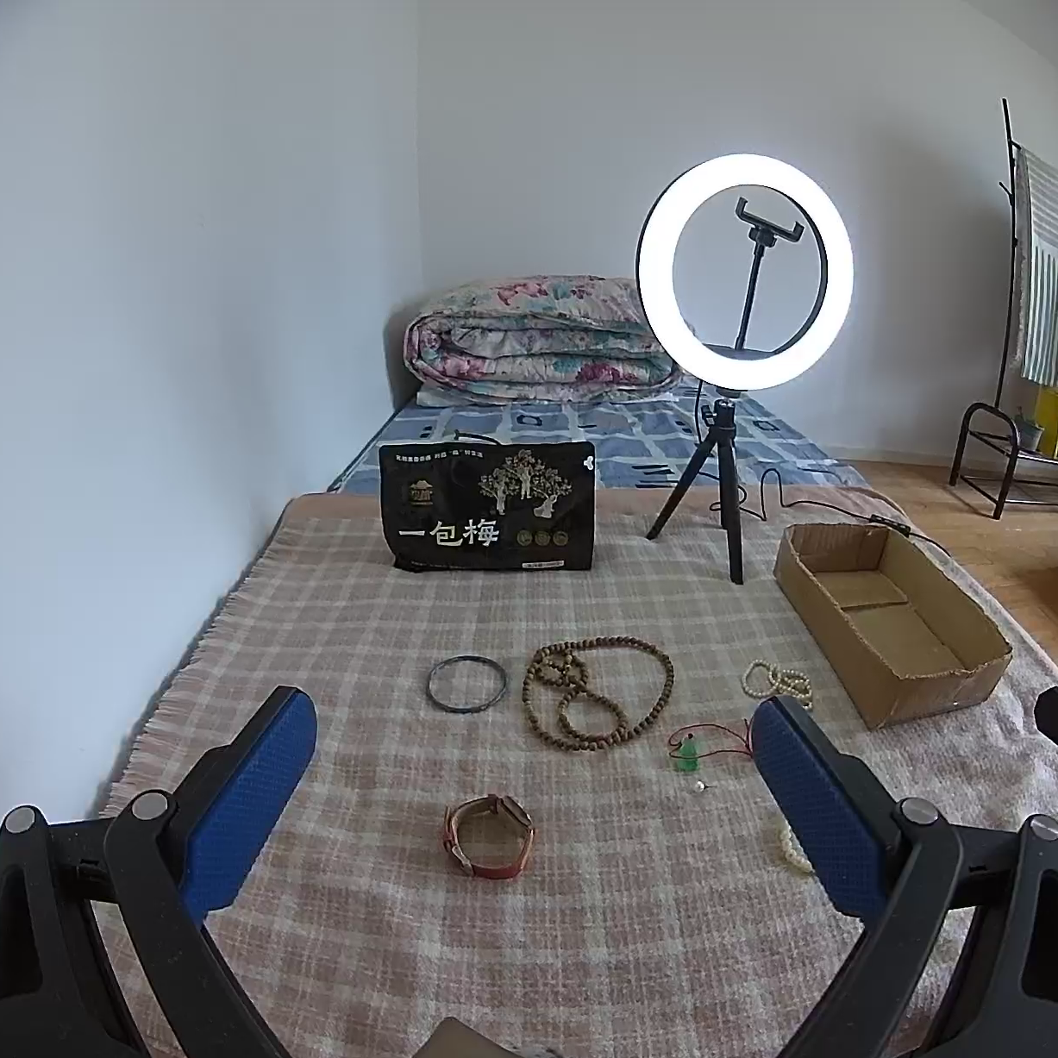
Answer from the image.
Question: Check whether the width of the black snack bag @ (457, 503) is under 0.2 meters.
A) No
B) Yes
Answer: B

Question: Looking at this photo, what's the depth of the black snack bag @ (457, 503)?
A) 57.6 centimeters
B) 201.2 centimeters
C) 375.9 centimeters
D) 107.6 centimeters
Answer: A

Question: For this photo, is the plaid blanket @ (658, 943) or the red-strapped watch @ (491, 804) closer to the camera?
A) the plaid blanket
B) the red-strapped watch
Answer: A

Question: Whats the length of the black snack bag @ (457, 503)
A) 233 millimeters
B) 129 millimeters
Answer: A

